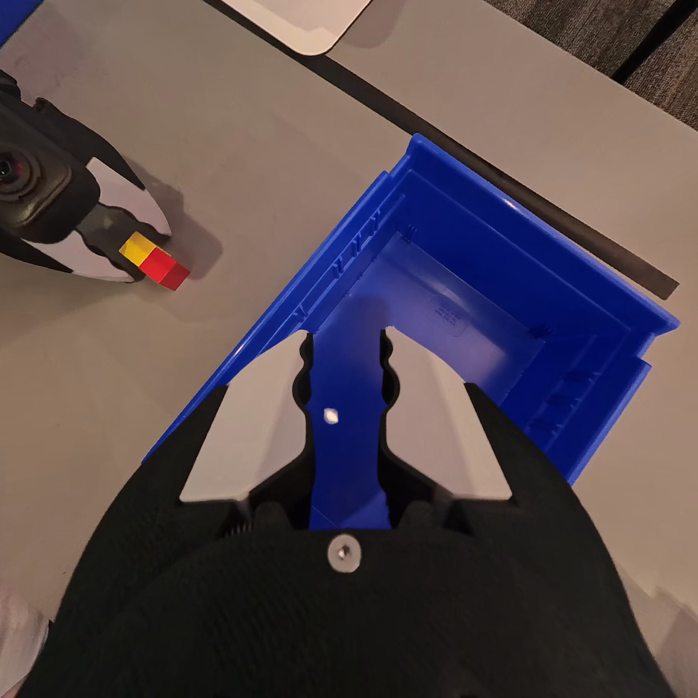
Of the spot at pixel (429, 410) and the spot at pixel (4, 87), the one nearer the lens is the spot at pixel (429, 410).
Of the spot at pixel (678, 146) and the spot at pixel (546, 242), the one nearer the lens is the spot at pixel (546, 242).
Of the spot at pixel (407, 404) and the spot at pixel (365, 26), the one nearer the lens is the spot at pixel (407, 404).
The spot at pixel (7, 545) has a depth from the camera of 27.0 centimetres.
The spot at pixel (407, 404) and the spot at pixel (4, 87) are 26.4 centimetres apart.
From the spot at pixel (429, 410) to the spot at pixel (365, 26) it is 43.9 centimetres.
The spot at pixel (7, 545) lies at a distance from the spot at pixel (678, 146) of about 77.1 centimetres.
